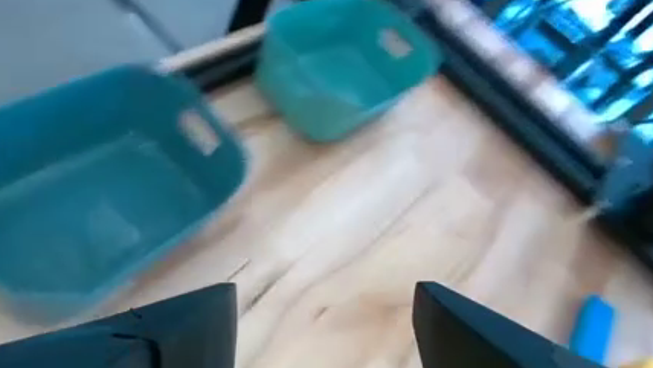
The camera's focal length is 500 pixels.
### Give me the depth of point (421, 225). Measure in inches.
approximately 16.4 inches

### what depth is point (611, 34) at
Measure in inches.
approximately 107.4 inches

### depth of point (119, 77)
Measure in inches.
approximately 11.5 inches

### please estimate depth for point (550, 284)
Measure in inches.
approximately 17.6 inches

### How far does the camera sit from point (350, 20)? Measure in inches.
approximately 18.8 inches

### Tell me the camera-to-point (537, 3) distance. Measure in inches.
approximately 102.2 inches

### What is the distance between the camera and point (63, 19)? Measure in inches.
approximately 59.6 inches

